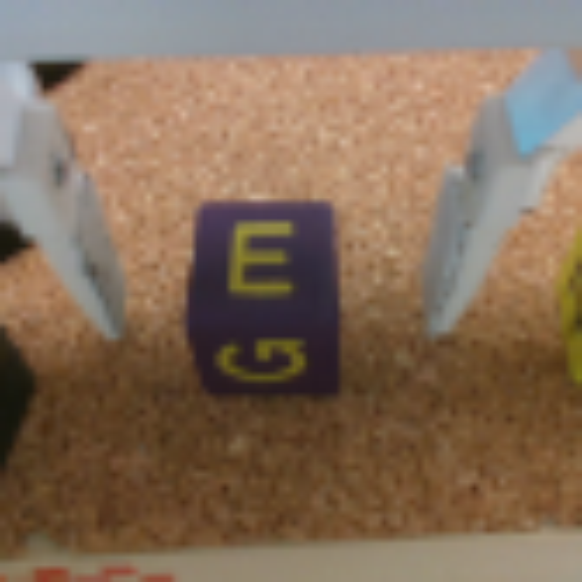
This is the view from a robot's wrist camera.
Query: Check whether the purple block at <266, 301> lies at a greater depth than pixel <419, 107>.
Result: no
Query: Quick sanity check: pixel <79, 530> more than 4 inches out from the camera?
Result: yes
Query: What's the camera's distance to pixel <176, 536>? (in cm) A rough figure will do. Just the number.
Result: 17
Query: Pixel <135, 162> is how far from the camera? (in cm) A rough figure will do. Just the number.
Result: 23
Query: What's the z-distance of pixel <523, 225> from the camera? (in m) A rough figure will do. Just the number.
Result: 0.21
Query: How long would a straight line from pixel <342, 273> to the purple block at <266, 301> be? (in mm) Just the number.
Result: 48
